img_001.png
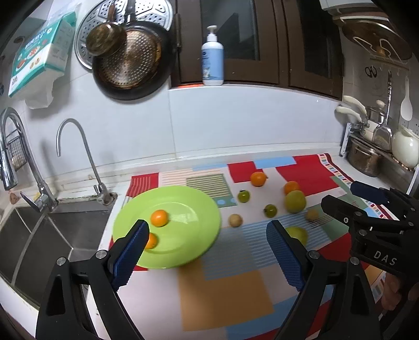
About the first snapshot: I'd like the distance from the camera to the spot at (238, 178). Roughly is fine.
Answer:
45 cm
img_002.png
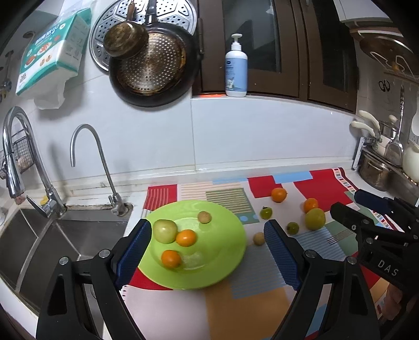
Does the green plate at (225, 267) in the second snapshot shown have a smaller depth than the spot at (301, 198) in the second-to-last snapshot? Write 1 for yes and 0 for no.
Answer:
1
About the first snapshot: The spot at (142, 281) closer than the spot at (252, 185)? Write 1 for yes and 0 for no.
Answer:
1
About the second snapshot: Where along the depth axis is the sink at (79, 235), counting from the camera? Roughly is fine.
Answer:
32 cm
